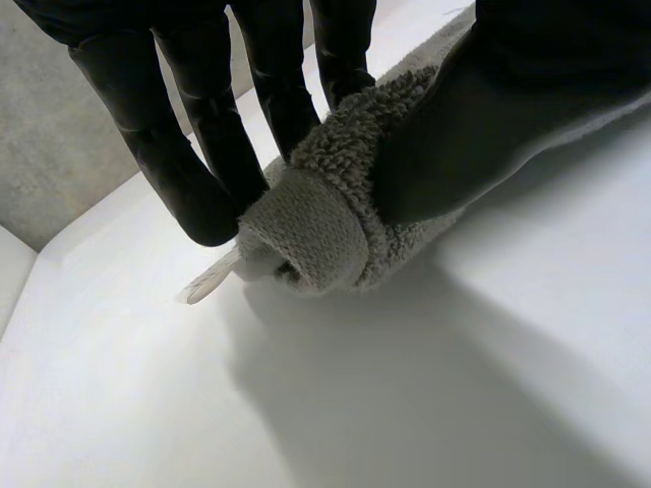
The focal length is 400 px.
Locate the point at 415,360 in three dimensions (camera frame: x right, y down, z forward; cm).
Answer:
(3.2, 4.1, 14.3)

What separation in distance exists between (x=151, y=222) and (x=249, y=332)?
0.821ft

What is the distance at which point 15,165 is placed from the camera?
0.544 meters

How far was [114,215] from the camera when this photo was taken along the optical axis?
1.614 feet

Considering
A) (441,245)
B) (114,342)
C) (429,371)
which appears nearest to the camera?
(429,371)

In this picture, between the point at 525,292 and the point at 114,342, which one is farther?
the point at 114,342

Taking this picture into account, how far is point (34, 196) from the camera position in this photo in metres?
0.568

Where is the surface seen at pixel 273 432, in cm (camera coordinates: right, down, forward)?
(-2.0, 7.0, 14.9)

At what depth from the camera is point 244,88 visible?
63.2 centimetres

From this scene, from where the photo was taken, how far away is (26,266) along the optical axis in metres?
0.529

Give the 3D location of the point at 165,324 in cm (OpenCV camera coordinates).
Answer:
(-9.7, 4.7, 24.1)

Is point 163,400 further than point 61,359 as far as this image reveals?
No

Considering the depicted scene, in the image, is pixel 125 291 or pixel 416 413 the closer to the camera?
pixel 416 413

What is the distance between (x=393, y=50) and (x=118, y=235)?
1.149ft

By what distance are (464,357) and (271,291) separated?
0.109 m

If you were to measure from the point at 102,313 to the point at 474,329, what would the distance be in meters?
0.275

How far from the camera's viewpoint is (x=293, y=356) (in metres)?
0.171

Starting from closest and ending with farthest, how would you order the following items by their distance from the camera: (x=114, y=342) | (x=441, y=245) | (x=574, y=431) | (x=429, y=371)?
1. (x=574, y=431)
2. (x=429, y=371)
3. (x=441, y=245)
4. (x=114, y=342)

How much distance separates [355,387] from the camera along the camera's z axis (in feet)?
0.480

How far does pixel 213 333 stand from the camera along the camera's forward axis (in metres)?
0.211

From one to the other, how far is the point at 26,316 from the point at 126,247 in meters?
0.133

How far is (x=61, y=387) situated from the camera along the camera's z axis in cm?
25.4

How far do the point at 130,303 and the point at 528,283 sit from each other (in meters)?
0.258
